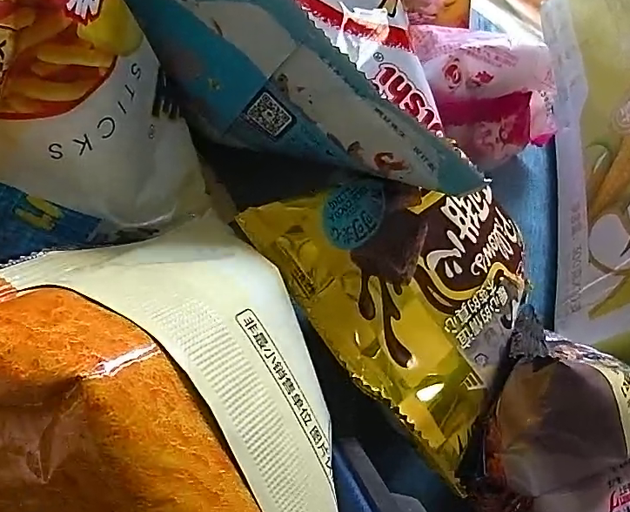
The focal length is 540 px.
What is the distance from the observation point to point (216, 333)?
0.288ft

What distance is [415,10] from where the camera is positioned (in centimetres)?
24.3

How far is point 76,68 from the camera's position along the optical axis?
0.094 m

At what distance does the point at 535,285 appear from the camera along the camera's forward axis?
0.785 feet

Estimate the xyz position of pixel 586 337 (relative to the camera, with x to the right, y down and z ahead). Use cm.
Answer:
(11.8, 3.0, 20.5)

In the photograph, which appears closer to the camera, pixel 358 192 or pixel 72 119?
pixel 72 119

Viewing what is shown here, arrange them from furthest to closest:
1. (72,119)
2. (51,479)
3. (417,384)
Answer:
(417,384)
(72,119)
(51,479)

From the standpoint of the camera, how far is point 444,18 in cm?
25.6

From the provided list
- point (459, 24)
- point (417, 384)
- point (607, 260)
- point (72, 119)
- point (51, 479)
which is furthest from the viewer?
point (459, 24)

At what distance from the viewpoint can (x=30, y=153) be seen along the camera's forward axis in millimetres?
95

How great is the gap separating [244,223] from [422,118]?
5.5 centimetres

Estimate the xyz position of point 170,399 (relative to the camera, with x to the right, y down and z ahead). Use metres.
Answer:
(-0.021, 0.021, 0.074)

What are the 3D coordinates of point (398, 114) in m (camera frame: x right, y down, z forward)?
(0.021, -0.034, 0.125)

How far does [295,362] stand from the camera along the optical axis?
0.332ft

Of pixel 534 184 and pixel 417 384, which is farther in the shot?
pixel 534 184

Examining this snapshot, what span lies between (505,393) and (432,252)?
45 mm

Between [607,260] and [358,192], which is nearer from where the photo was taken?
[358,192]

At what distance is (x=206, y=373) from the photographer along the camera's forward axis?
0.082 meters

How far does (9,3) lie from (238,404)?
84 millimetres

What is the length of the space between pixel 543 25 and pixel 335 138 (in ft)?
1.116

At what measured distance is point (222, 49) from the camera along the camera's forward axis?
0.125 meters
